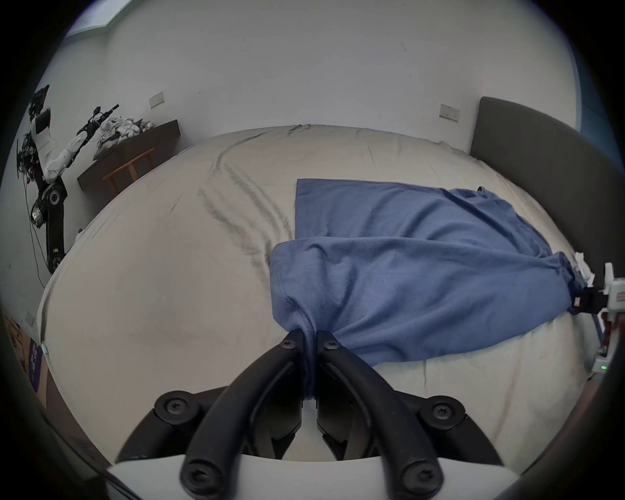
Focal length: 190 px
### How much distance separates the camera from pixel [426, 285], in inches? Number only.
6.5

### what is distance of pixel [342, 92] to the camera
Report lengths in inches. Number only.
33.9

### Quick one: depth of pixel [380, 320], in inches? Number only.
5.7

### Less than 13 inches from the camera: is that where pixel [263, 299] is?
Yes.

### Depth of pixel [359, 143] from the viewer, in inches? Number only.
26.9

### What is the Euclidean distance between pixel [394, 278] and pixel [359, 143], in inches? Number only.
28.0

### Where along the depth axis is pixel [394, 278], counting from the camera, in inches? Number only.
6.8

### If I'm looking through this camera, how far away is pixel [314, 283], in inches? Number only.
6.4

